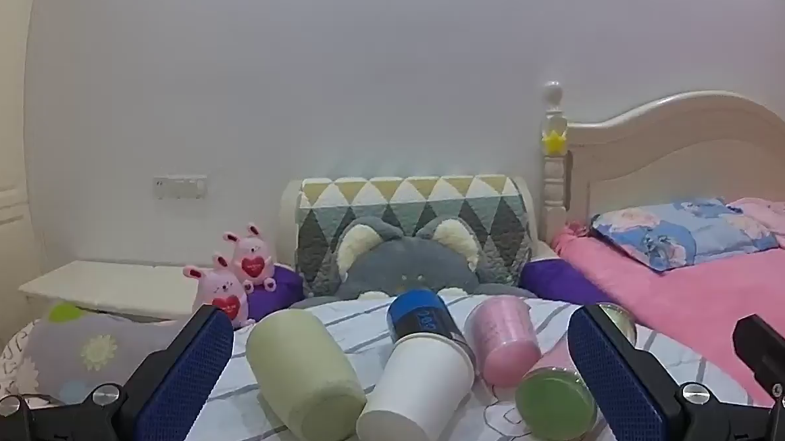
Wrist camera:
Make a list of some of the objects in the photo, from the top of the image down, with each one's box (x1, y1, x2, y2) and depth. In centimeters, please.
blue floral pillow: [590, 199, 778, 273]; 97.0 cm
gray plush toy: [294, 216, 529, 307]; 99.6 cm
pink plush toy: [223, 224, 276, 292]; 92.2 cm
pink plush toy: [183, 254, 250, 328]; 68.7 cm
pink cup: [465, 295, 542, 387]; 33.0 cm
pink cup: [533, 333, 577, 373]; 25.6 cm

